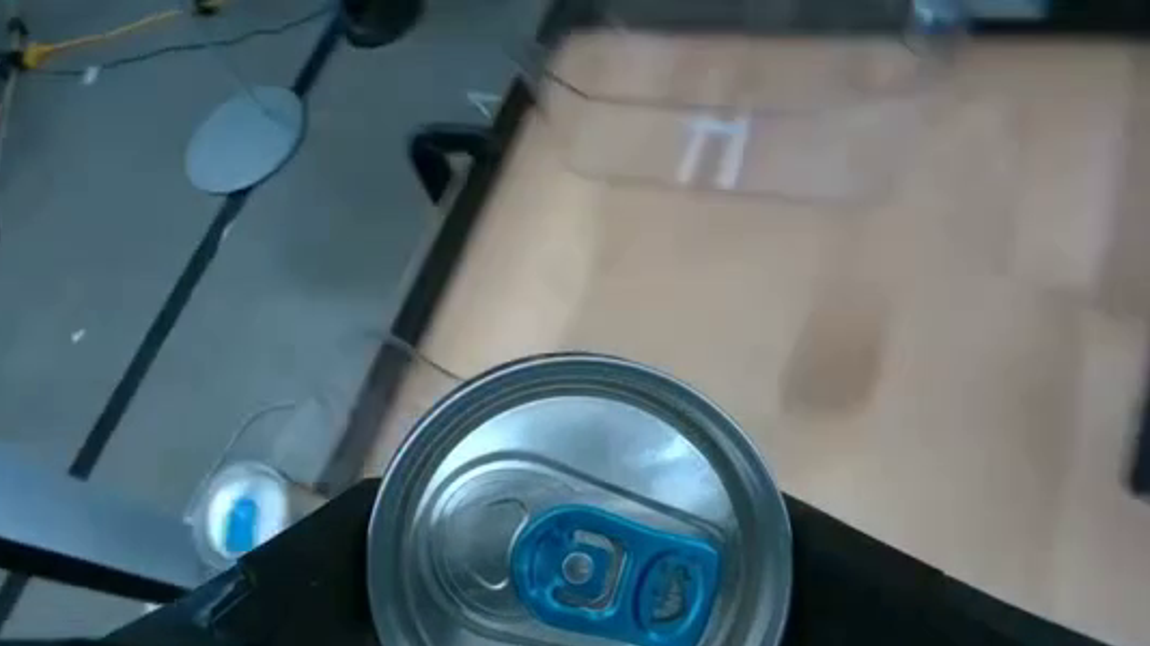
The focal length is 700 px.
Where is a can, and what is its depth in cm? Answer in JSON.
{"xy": [580, 539], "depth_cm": 8.4}
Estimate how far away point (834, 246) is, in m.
0.435
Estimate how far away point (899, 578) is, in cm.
7.1
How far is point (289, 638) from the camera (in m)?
0.069
